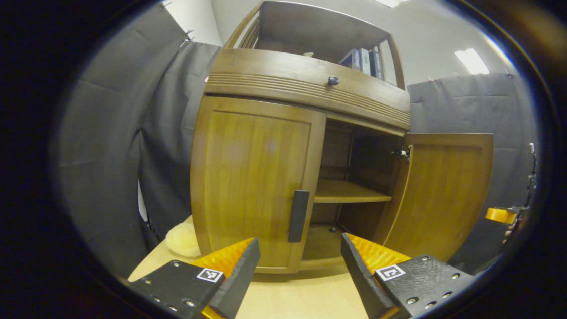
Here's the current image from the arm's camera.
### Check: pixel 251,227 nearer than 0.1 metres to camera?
No.

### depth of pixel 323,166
0.594 metres.

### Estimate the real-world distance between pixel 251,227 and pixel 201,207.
0.109 metres.

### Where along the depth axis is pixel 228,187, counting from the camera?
0.270 metres.

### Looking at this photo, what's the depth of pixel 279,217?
0.294 metres.

